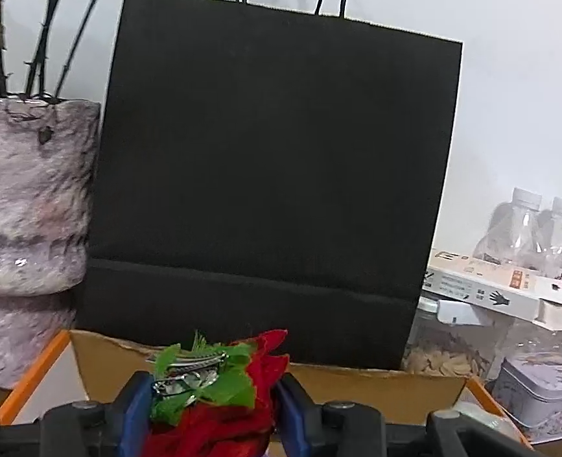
Of pixel (537, 196) and pixel (117, 48), the one with the larger depth is pixel (537, 196).
The open cardboard box at (347, 384) lies at roughly 35.4 centimetres from the camera.
The depth of pixel (378, 456) is 8.1 centimetres.
Pixel (129, 302) lies at roughly 34.0 centimetres from the camera.
Pixel (463, 16) sits 44.1 centimetres from the camera.
